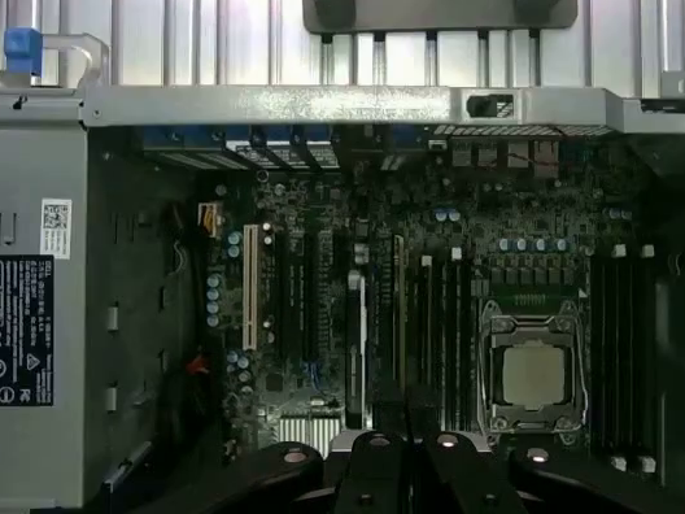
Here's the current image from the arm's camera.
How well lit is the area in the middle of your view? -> Rather dim and shadowy
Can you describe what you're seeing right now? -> I'm looking down into an open computer case with a dark motherboard, card and memory slots and a processor area, with black gripper parts along the bottom of the view.
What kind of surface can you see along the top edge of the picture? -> It is a pale, shiny, ridged surface that looks like metal.
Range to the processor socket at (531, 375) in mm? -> 359
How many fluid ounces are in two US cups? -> Two US cups hold 16 US fluid ounces.
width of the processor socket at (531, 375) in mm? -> 73
